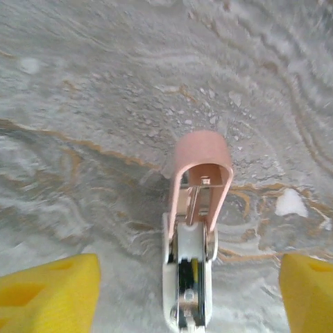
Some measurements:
The lateral shift required before the jaws line up with the stapler located at (193, 229) is 0.002 meters to the right.
Looking down the gripper's axis, the fingertips are behind the stapler located at (193, 229) by 0.042 meters.
